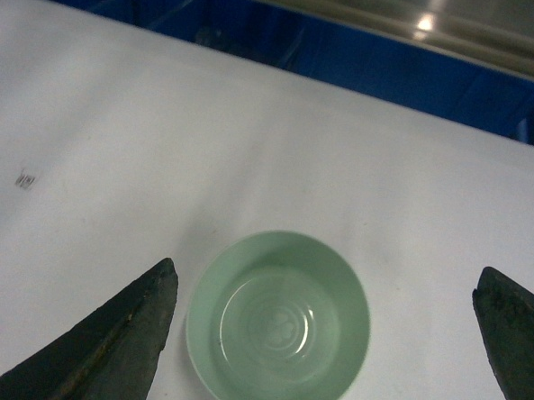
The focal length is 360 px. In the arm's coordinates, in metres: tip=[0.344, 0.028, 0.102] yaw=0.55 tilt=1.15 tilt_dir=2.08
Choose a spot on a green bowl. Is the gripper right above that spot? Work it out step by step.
Green bowl: pixel (279, 322)
Where the gripper would land: (282, 380)
Offset right in the picture ≈ -0.003 m
Offset up in the picture ≈ 0.039 m
Picture right, in the arm's axes = (cos(yaw), sin(yaw)) = (cos(0.55), sin(0.55)) = (0.853, 0.523)
Picture up, in the arm's axes = (-sin(yaw), cos(yaw)) = (-0.523, 0.853)
Move = offset right × picture right + offset up × picture up = -0.003 × (0.853, 0.523) + 0.039 × (-0.523, 0.853) = (-0.023, 0.032) m
New position = tip + move = (0.344, 0.028) + (-0.023, 0.032) = (0.321, 0.060) m
Length of the move = √((-0.023)² + 0.032²) = 0.039 m
Lined up (within 0.02 m)? 0.039 ≥ 0.02, so no
